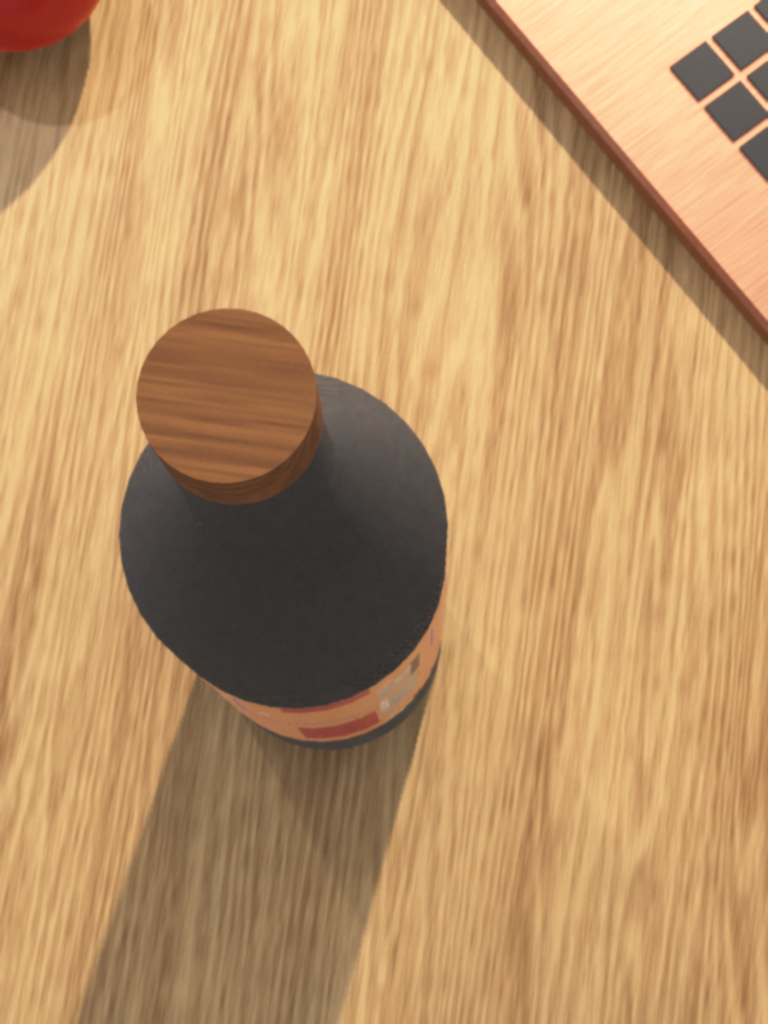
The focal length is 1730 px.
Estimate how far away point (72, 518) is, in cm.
59.1
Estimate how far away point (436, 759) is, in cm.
57.2
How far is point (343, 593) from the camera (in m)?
0.365
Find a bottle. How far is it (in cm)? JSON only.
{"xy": [284, 533], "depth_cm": 33.0}
